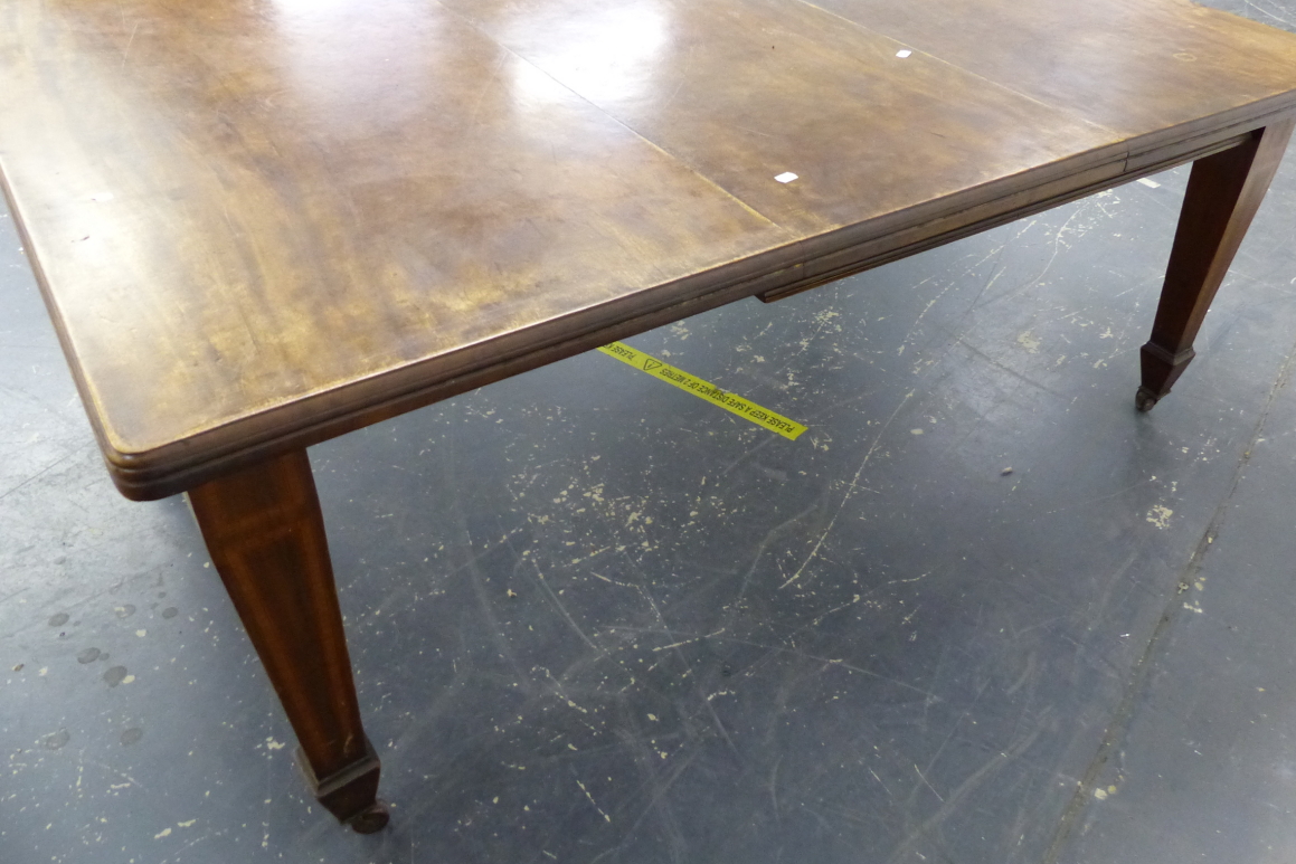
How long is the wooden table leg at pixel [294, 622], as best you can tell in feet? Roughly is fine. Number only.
2
